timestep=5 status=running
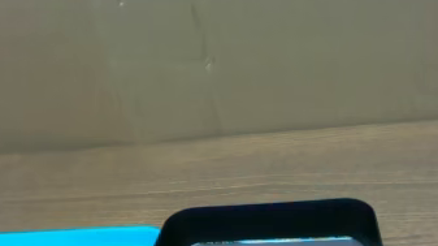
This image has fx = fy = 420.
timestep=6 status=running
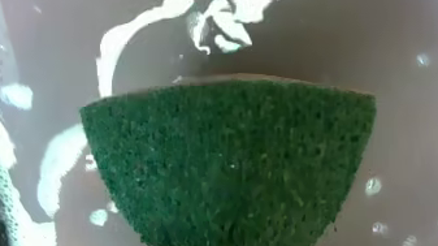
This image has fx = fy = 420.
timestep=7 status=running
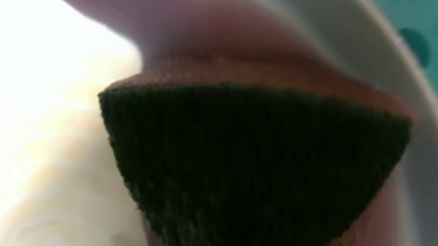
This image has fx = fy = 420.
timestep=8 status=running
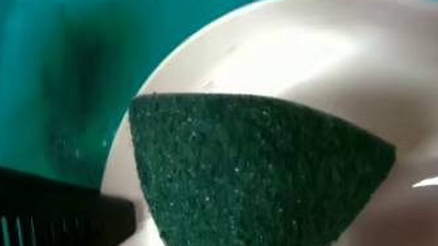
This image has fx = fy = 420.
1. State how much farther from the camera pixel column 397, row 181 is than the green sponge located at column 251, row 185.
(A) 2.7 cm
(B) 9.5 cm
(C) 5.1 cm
C
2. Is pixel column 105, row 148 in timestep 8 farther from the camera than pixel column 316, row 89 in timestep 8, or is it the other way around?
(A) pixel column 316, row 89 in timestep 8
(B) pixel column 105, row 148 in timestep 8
B
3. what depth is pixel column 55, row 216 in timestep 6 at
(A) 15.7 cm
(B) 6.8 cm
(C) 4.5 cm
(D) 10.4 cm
A
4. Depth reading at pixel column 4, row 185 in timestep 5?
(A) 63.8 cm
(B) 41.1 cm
A
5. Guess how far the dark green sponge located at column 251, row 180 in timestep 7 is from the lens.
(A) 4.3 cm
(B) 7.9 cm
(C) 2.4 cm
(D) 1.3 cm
B
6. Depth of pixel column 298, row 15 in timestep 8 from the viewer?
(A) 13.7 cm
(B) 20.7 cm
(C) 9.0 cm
A
